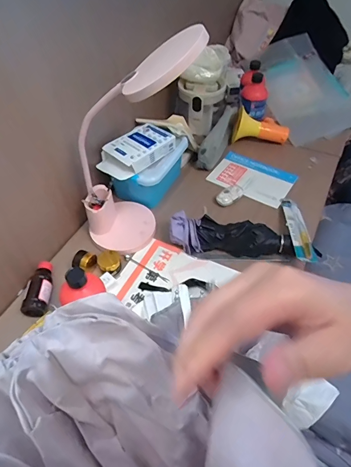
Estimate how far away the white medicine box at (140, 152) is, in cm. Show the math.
Edges: (101, 170), (169, 132)
Real span ≈ 17.6 cm
Apparent span = sqrt((169 - 101)^2 + (170 - 132)^2) = 78 px
Focal length ≈ 350 px
Distance from the camera = focal length * real span / apparent span = 350 * 17.6 / 78 = 79.0 cm
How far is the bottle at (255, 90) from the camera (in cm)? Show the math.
Edges: (255, 59), (253, 119)
Real span ≈ 16.3 cm
Apparent span = sqrt((255 - 253)^2 + (119 - 59)^2) = 60 px
Distance from the camera = focal length * real span / apparent span = 350 * 16.3 / 60 = 95.1 cm
